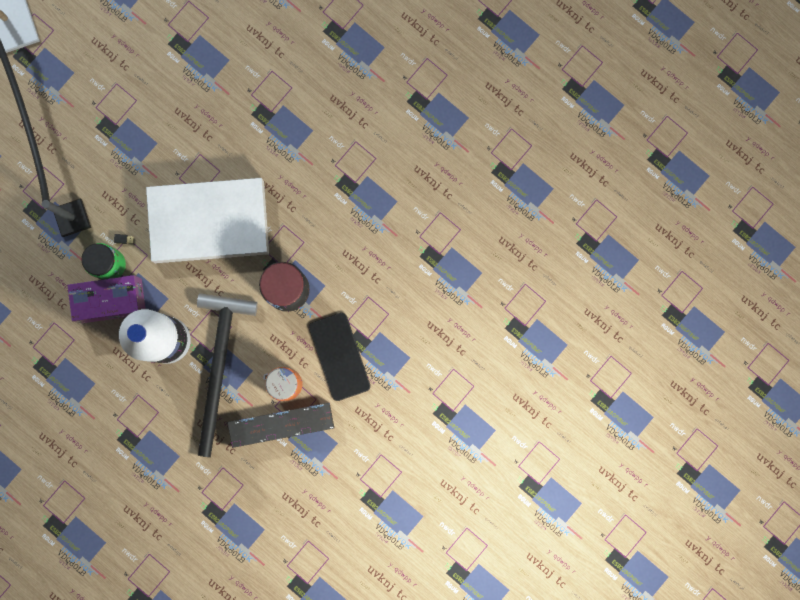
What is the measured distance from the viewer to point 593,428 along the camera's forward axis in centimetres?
263.6

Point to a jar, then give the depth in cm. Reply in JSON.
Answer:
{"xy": [283, 384], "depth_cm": 252.9}

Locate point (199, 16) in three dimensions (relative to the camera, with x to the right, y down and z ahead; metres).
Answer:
(-0.382, -0.541, 2.691)

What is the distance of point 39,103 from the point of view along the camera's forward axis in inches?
105.52

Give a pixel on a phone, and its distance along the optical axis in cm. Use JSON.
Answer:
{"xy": [339, 356], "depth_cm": 263.8}

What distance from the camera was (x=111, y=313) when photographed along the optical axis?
2574 mm

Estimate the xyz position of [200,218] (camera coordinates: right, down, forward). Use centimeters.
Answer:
(-37.1, -15.1, 262.0)

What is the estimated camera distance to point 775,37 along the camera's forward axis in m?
2.69

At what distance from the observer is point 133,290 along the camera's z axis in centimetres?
257.7

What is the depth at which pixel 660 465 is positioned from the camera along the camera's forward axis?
103.60 inches

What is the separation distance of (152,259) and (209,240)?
11.1cm

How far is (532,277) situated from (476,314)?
0.415 ft

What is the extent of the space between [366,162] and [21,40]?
694mm

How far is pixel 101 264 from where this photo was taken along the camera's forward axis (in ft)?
8.37

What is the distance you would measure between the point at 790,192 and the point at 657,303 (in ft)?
1.08

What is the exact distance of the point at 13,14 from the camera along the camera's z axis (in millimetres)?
2677
